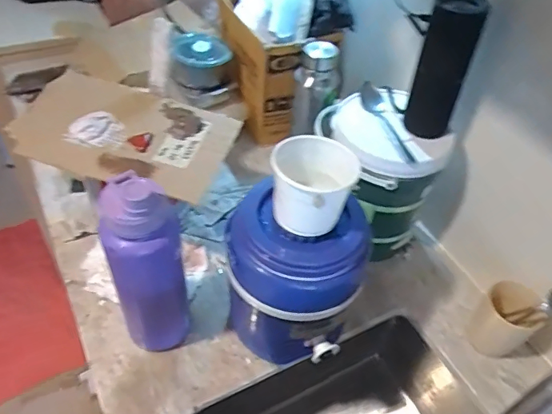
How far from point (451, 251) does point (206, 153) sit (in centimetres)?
45.7

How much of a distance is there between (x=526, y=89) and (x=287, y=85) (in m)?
0.38

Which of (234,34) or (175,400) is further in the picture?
(234,34)

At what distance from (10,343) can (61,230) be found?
985 millimetres

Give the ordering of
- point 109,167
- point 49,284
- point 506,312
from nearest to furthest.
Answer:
1. point 109,167
2. point 506,312
3. point 49,284

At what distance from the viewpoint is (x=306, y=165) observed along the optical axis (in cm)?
55.4

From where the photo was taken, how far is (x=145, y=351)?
67.0cm

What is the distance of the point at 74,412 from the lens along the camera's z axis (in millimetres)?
1374

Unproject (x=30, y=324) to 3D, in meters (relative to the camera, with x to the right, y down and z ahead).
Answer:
(-0.804, 0.384, 1.594)

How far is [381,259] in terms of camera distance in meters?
0.81

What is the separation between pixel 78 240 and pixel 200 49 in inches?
15.96

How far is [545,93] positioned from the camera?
69.2cm

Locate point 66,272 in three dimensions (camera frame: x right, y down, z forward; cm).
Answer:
(-31.9, 10.0, 73.8)

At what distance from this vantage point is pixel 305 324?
57.9cm

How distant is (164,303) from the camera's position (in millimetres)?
616

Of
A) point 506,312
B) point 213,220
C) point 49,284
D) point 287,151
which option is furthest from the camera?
point 49,284

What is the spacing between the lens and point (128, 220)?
1.617ft

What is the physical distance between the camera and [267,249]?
0.56 metres

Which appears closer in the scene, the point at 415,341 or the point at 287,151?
the point at 287,151

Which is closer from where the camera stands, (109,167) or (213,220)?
(109,167)

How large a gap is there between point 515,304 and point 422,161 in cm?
25.5

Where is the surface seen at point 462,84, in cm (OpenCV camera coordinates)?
(25.7, -16.9, 67.1)

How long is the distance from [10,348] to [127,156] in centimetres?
123.1
